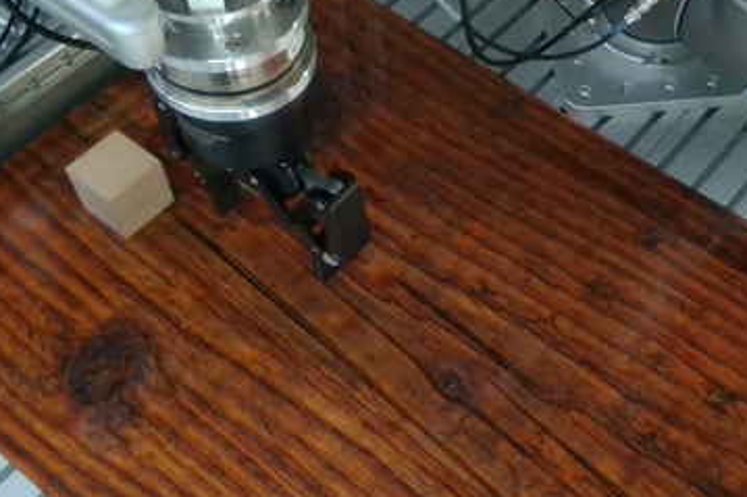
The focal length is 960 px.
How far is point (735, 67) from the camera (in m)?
0.896
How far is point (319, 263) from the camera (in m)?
0.604
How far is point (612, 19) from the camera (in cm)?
99.7
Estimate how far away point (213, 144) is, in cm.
51.4
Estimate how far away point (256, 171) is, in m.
0.558
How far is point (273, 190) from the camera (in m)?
0.563
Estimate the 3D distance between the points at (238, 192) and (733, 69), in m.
0.498
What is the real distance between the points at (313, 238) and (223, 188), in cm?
9.8
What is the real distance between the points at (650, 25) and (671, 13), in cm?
4.9
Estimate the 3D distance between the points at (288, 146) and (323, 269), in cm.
10.5
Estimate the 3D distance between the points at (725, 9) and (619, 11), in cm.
14.4
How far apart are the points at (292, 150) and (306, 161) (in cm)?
1.8
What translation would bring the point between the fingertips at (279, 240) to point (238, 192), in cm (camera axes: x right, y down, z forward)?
-3.0, -3.3, 0.9
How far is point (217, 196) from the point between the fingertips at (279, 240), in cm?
5.0
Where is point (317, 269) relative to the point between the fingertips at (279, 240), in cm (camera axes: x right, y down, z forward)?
3.0, 2.2, -3.4
